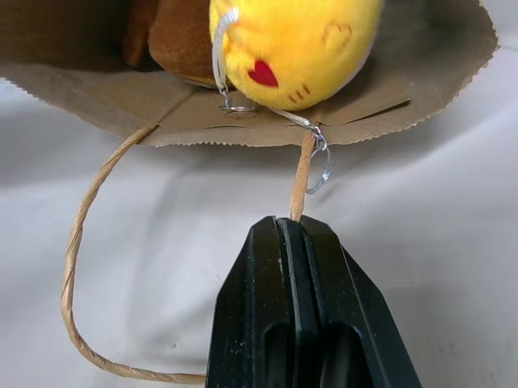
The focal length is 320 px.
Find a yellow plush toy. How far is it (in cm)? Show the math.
Position in the image: (292, 52)
Opposite edges: (222, 55), (367, 55)
Apparent span = 367 − 222 = 145 px
True span ≈ 5.5 cm
Distance = focal length × true span ÷ apparent span = 320 × 5.5 ÷ 145 = 12.1 cm
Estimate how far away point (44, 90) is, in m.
0.14
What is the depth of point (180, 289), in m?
0.13
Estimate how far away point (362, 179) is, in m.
0.14
